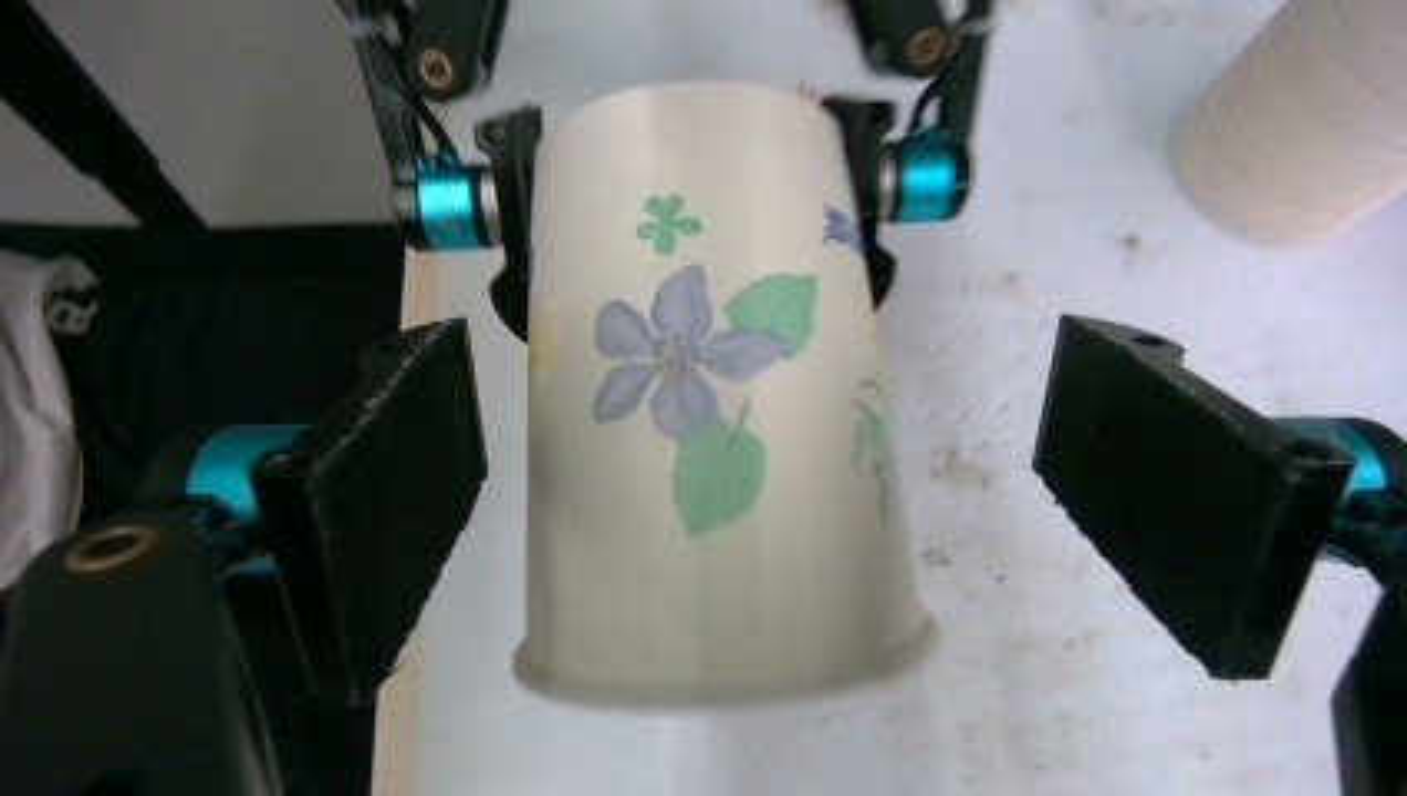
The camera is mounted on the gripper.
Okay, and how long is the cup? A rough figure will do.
8 centimetres
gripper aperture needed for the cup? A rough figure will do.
5 centimetres
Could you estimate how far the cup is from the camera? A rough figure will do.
9 centimetres
